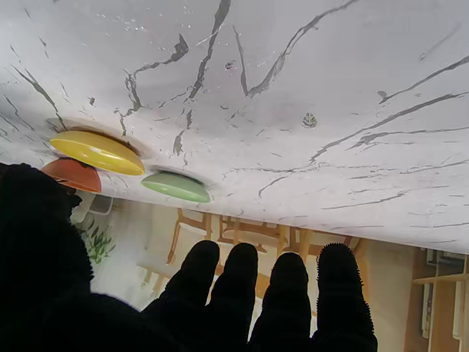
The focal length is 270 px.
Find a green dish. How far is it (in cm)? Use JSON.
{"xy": [174, 185], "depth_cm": 33.6}
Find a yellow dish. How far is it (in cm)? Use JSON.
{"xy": [116, 153], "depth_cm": 25.8}
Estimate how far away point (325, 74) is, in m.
0.11
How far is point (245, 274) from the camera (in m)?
0.12
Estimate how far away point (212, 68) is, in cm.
12.7
